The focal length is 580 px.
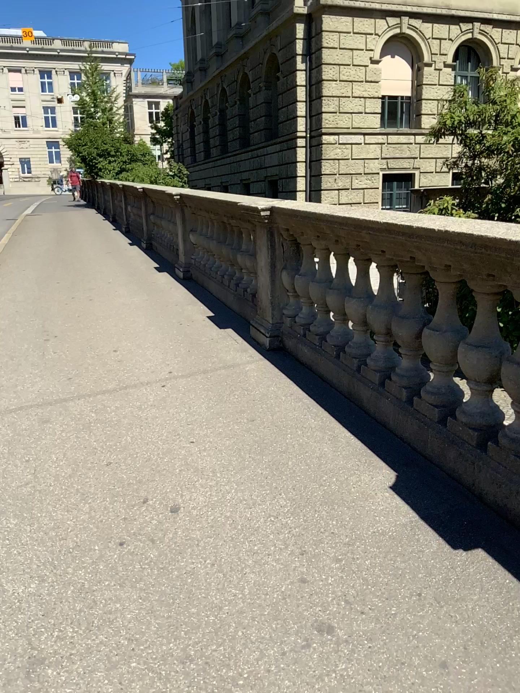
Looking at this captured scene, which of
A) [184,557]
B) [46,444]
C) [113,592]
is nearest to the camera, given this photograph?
[113,592]

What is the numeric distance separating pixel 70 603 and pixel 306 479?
1083 mm

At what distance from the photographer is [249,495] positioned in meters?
2.43

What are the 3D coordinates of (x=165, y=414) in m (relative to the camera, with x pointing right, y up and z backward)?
(-0.55, -0.40, -3.29)

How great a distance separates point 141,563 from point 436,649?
3.33ft

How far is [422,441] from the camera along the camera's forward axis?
102 inches

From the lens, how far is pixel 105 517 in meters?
2.33

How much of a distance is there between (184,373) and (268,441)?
1207mm

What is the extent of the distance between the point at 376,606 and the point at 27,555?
1.27 m

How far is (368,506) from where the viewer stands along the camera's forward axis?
7.60ft

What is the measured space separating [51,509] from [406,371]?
1750 mm

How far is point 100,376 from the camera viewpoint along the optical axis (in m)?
3.92

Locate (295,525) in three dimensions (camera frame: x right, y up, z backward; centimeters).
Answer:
(13, -70, -222)

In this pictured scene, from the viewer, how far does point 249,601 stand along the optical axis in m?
1.84

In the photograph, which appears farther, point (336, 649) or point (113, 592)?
point (113, 592)

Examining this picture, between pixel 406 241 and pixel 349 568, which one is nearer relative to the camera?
pixel 349 568

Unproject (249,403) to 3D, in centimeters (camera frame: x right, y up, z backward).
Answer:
(-7, -35, -338)

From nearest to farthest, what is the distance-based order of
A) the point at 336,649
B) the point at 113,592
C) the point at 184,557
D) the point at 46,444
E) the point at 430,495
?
the point at 336,649 → the point at 113,592 → the point at 184,557 → the point at 430,495 → the point at 46,444

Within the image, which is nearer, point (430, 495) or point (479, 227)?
point (479, 227)

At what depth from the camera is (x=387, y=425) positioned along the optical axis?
9.59 ft

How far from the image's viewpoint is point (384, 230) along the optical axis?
2.64 metres

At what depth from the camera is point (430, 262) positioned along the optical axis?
2445 millimetres

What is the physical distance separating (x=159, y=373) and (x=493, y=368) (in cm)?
232
